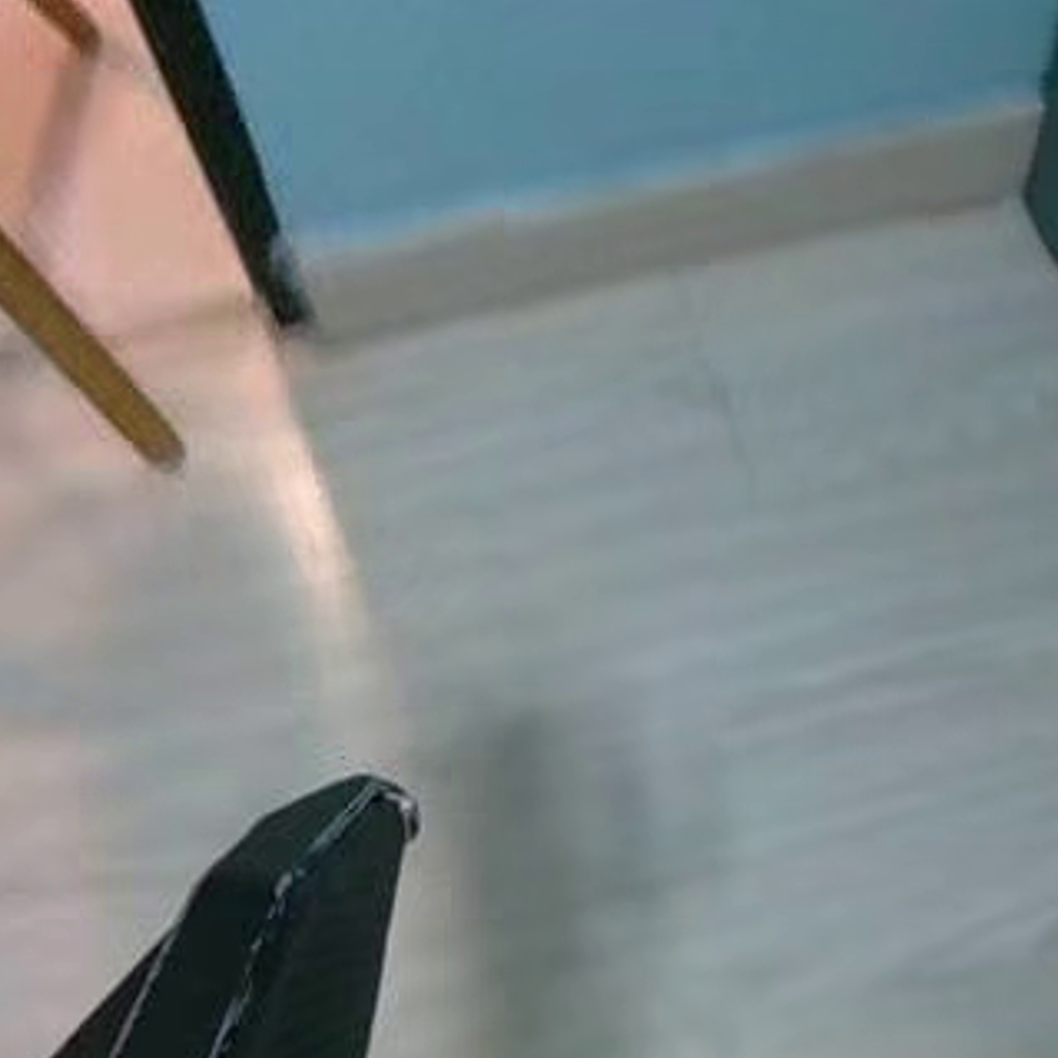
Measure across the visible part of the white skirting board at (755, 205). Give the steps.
Real span ≈ 42.2 cm
Edges: (307, 293), (1033, 152)
Span in the image = sqrt((1033 - 307)^2 + (293 - 152)^2) = 740 px
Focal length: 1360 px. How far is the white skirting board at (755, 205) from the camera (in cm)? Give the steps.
Distance = focal length * real span / span in the image = 1360 * 42.2 / 740 = 77.6 cm
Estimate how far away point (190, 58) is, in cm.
62.1
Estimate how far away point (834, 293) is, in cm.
80.6
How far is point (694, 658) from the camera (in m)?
0.69
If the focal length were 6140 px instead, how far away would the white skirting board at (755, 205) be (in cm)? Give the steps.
Distance = focal length * real span / span in the image = 6140 * 42.2 / 740 = 350.1 cm
